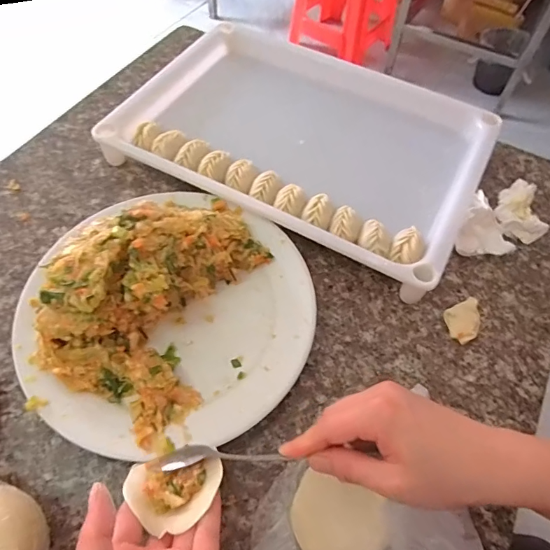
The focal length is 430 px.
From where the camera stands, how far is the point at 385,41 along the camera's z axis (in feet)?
6.325

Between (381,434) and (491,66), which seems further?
(491,66)

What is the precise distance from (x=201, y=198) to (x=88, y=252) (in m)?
0.147

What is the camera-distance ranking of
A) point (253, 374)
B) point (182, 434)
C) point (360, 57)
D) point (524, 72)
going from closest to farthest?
point (182, 434) → point (253, 374) → point (524, 72) → point (360, 57)

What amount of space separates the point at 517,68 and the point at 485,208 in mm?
1447

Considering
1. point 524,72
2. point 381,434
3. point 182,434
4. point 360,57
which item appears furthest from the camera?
point 360,57

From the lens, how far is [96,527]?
226 millimetres

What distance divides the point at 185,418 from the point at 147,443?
0.107ft

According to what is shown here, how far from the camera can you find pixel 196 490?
0.936 ft

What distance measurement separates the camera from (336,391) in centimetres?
36.6

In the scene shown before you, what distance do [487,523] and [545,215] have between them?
0.327m

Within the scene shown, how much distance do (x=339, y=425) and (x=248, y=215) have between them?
0.225m

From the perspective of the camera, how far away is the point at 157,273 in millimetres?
332

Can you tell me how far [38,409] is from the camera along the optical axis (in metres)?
0.325

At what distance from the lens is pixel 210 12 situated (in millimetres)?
1998

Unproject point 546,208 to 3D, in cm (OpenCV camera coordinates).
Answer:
(30.1, -7.4, 48.0)

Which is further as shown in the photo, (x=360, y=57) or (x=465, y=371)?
(x=360, y=57)

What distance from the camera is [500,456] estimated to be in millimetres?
260

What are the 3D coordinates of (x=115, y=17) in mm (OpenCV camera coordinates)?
(-755, -1223, 2059)

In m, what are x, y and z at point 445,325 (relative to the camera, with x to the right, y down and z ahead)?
(0.157, 0.047, 0.399)

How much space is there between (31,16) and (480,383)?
227.1cm

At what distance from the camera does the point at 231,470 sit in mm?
330

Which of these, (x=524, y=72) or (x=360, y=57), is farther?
(x=360, y=57)
